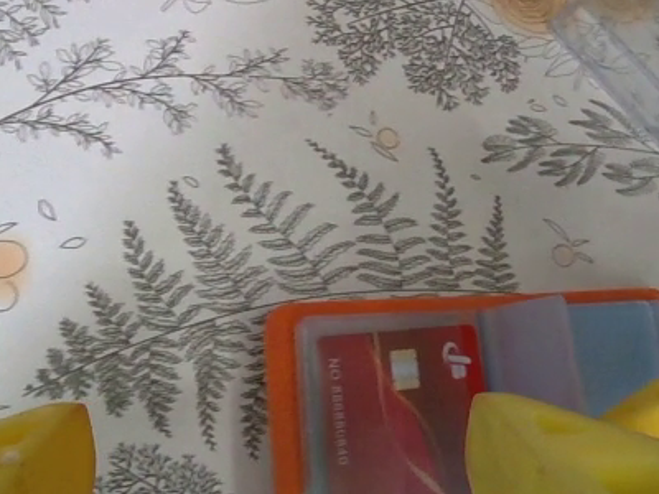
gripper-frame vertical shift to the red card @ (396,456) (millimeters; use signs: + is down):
66
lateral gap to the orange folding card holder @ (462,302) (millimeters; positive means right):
57
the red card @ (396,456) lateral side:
right
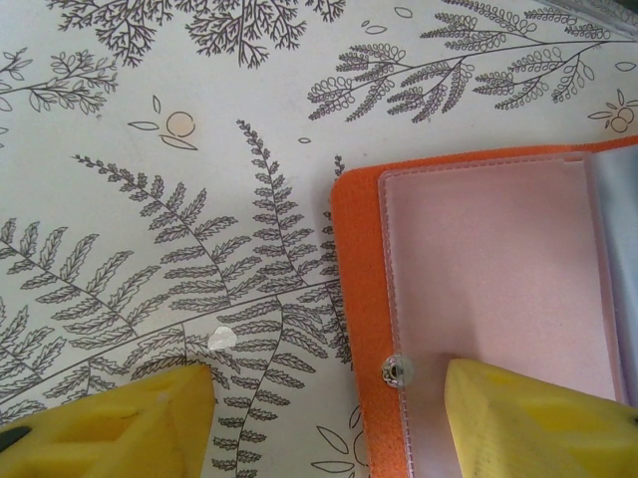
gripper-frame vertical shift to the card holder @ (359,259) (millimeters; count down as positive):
-26
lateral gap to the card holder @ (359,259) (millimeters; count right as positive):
7
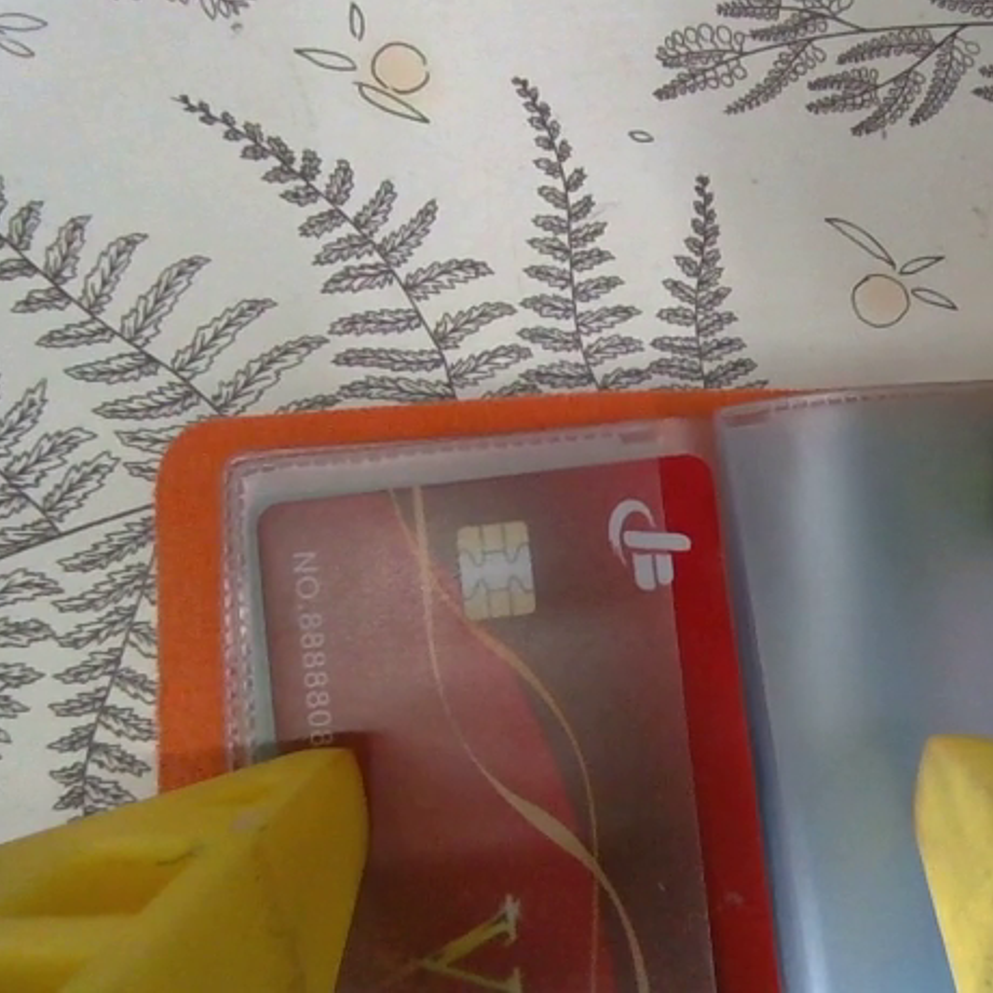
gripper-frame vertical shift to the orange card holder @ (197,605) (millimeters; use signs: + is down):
-14
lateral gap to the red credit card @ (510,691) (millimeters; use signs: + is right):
-15
